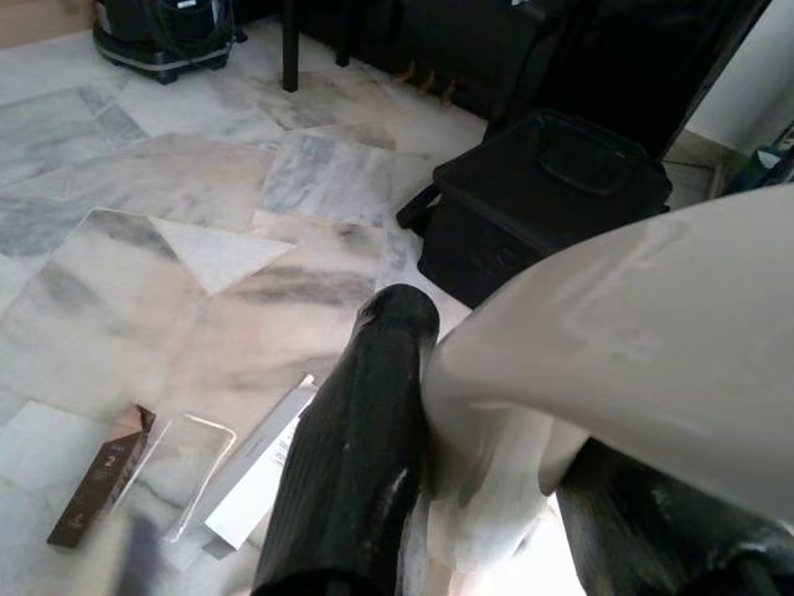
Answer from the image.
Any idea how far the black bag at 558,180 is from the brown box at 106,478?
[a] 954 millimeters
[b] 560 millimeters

[a] 954 millimeters

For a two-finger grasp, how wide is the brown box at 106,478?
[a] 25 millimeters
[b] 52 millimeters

[b] 52 millimeters

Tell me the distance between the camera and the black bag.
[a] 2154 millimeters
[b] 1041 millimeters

[b] 1041 millimeters

